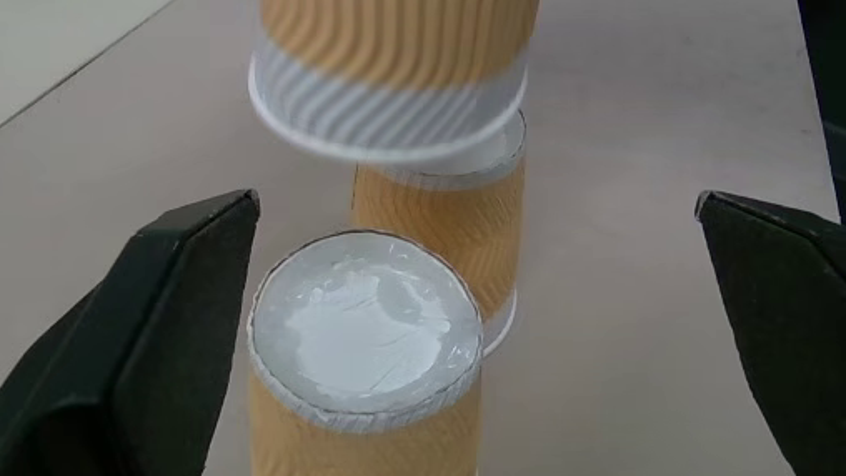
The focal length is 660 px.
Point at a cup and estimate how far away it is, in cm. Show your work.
Position in the image: (365, 327)
Endpoints: (250, 397), (478, 397)
Apparent size = 478 − 250 = 228 px
Actual size ≈ 4.9 cm
Depth = focal length × actual size ÷ apparent size = 660 × 4.9 ÷ 228 = 14.2 cm
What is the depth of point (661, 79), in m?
0.369
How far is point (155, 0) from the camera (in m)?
0.399
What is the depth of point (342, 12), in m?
0.126
